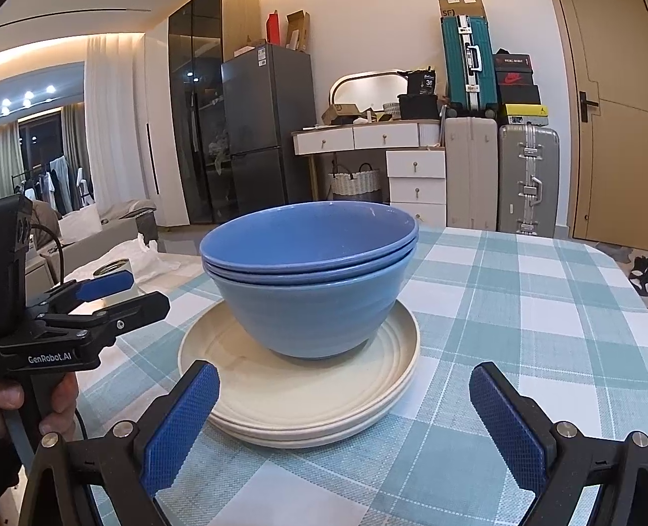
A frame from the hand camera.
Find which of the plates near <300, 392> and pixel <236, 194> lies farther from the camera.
pixel <236, 194>
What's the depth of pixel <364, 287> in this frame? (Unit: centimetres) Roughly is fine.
19 centimetres
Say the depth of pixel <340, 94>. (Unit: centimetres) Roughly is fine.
238 centimetres
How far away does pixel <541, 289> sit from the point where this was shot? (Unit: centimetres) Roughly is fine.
36 centimetres
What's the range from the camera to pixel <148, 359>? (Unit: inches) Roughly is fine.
13 inches
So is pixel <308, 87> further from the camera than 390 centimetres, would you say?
no
